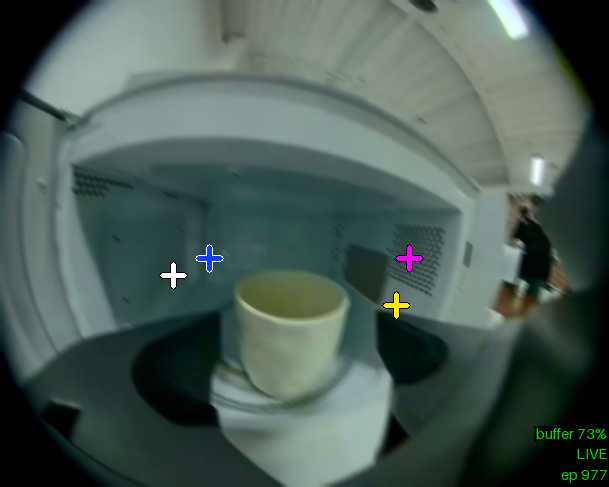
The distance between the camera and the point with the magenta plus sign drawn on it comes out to 5 in.
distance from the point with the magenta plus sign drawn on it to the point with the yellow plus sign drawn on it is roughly 2 in
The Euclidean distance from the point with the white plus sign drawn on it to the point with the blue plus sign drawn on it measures 4 in.
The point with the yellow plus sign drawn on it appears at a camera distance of 6 in.
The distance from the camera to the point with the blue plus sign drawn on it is 11 in.
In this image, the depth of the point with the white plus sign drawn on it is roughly 7 in.
